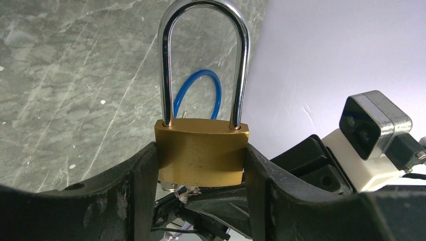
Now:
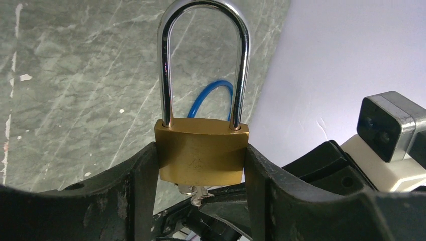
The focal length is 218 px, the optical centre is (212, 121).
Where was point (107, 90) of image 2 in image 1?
[86, 80]
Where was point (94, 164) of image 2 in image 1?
[78, 156]
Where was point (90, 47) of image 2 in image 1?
[64, 37]
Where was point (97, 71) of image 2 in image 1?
[74, 61]
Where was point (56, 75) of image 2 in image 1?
[30, 66]
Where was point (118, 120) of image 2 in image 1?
[100, 111]
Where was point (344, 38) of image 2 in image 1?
[325, 23]
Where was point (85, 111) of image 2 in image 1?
[64, 102]
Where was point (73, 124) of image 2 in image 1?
[53, 115]
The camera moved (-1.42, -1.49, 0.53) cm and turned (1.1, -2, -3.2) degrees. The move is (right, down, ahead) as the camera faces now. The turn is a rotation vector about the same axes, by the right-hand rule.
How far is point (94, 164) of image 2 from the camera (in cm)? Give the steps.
Match in image 1: (78, 156)
Lens distortion: small
With the camera's turn undone = (78, 156) rotated by (-1.1, 2, 3.2) degrees = (86, 152)
Disparity in y = 152 - 164 = -12 px
Pixels from centre = 152 - 121 = 31 px
Depth = (focal length × move down - pixels from centre × move ahead) / disparity = (218 × (-1.49) - 31 × 0.53) / (-12) = (-324.82 - 16.43) / (-12) = -341.25 / (-12) = 28.4 cm
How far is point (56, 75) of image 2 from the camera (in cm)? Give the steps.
Match in image 1: (30, 66)
Lens distortion: small
With the camera's turn undone = (30, 66) rotated by (-1.1, 2, 3.2) degrees = (46, 62)
Disparity in y = 62 - 75 = -13 px
Pixels from centre = 62 - 121 = -59 px
Depth = (focal length × move down - pixels from centre × move ahead) / disparity = (218 × (-1.49) - (-59) × 0.53) / (-13) = (-324.82 - (-31.27)) / (-13) = -293.55 / (-13) = 22.6 cm
